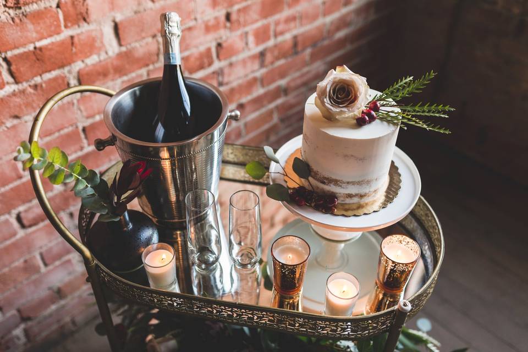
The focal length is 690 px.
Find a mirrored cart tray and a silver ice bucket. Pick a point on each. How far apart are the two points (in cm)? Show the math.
Mirrored cart tray: at (260, 307), depth ~ 107.6 cm
Silver ice bucket: at (169, 156), depth ~ 108.7 cm
Offset in the image plane ~ 27.8 cm
Depth offset = 108.7 - 107.6 = 1.1 cm
Distance = sqrt(offset in the image plane**2 + depth offset**2) = sqrt(27.8**2 + 1.1**2) = 27.8 cm
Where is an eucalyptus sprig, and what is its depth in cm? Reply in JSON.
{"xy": [87, 179], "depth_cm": 109.1}
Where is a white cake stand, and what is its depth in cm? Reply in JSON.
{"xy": [344, 232], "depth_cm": 117.5}
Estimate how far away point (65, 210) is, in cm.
143.6
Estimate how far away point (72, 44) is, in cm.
128.5
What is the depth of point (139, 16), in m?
1.358
